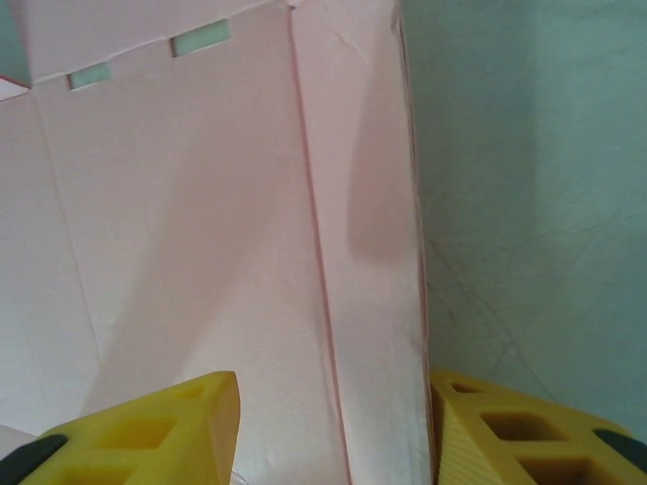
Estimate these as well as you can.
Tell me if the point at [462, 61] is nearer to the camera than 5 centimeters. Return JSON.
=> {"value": false}
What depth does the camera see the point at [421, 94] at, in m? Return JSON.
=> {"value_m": 0.085}
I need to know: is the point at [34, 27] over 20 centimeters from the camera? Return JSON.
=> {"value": false}
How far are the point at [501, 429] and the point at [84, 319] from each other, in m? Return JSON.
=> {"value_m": 0.148}
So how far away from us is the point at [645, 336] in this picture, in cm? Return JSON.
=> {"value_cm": 7.8}
